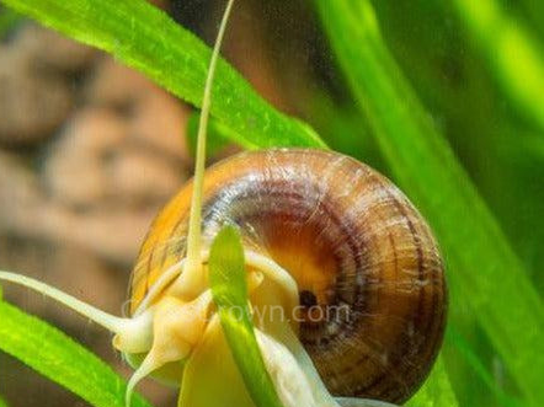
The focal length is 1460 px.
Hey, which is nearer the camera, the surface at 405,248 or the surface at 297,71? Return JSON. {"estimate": "surface at 405,248"}
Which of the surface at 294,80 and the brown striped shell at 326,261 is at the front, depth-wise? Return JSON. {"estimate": "brown striped shell at 326,261"}
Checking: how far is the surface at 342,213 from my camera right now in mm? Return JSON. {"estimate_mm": 177}
